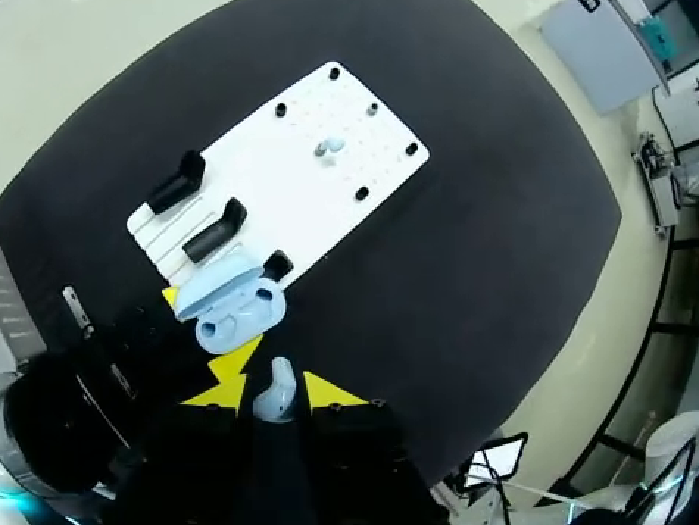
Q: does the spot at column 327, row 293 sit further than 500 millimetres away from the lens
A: No
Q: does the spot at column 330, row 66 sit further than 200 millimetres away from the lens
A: Yes
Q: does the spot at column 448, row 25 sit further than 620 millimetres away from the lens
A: No
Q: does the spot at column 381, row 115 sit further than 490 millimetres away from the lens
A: No
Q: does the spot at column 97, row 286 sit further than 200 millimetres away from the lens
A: Yes
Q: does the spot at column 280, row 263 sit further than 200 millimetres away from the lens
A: Yes
